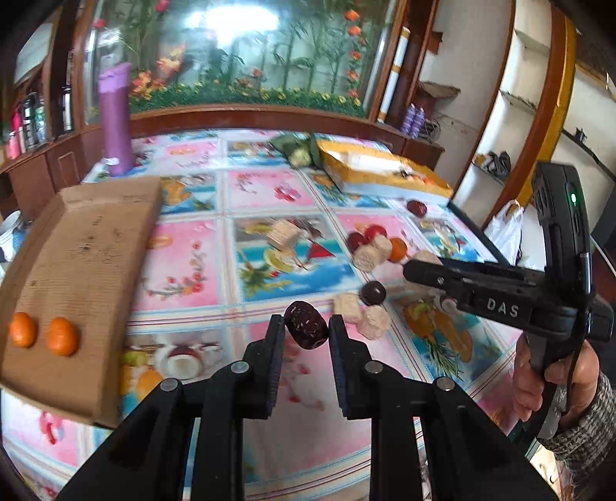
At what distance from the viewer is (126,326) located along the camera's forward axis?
0.157 metres

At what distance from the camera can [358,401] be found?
0.067m

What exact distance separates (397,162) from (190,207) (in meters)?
0.531

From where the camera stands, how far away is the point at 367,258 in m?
0.255

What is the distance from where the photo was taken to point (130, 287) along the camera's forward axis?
17.8 centimetres

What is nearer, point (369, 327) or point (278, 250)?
point (369, 327)

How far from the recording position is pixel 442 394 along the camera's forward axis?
2.38 inches

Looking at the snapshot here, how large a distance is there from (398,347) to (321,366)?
0.078m

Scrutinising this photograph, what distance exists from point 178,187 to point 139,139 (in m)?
0.317

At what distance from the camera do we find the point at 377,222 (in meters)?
0.348

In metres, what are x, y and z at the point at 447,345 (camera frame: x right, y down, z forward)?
(0.149, 0.091, 0.207)

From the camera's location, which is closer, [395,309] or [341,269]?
[395,309]

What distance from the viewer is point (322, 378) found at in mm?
168

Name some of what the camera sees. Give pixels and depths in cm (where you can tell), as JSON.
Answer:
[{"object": "brown cardboard tray", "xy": [85, 246]}, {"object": "dark red date", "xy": [306, 326], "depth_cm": 12.4}]

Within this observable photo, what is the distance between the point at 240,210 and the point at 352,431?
0.281m

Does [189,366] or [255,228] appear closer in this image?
[189,366]

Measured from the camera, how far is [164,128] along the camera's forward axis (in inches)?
36.53

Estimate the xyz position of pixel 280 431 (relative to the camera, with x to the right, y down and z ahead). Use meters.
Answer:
(-0.018, 0.119, 0.133)
